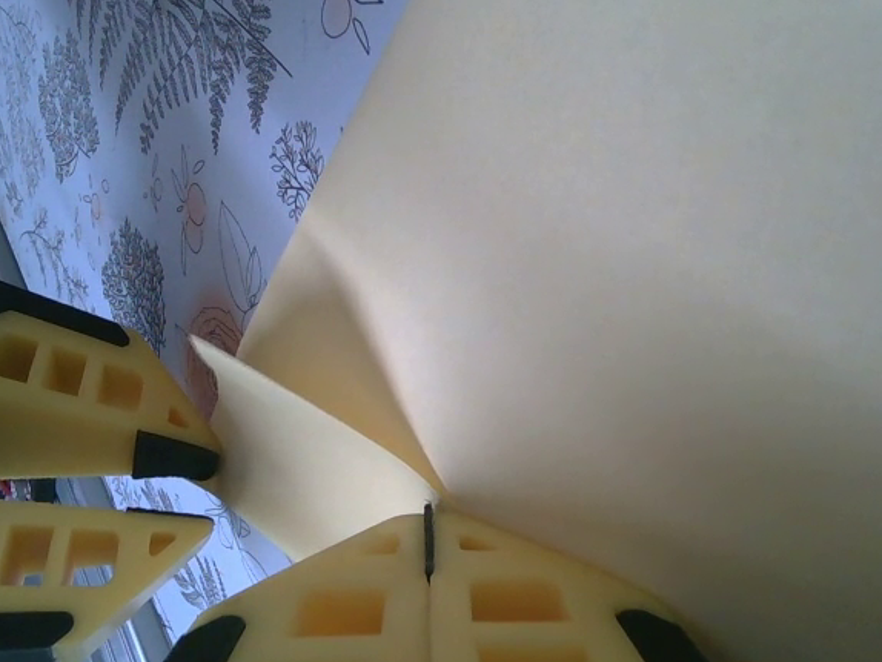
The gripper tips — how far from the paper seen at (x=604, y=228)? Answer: 2.2 in
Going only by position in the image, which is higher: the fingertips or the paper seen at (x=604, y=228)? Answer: the paper seen at (x=604, y=228)
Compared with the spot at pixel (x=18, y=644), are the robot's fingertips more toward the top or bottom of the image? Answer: top
